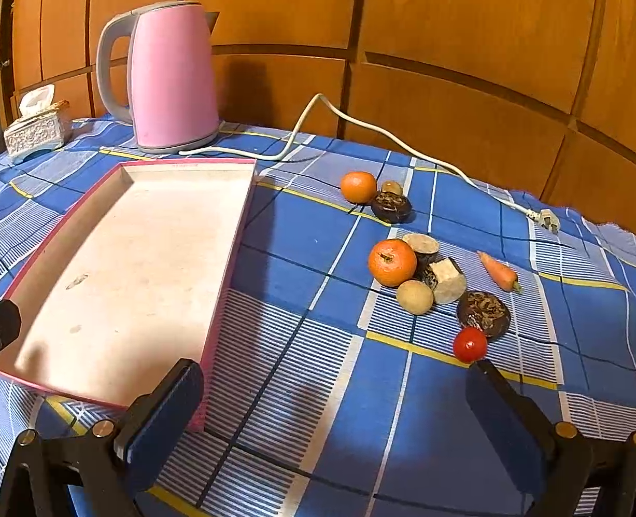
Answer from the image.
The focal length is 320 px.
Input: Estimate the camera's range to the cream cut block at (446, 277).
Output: about 24 cm
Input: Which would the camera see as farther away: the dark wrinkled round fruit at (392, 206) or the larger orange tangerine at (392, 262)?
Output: the dark wrinkled round fruit
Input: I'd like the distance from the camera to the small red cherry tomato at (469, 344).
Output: about 20 cm
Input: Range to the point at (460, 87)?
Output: about 42 cm
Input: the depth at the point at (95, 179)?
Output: about 38 cm
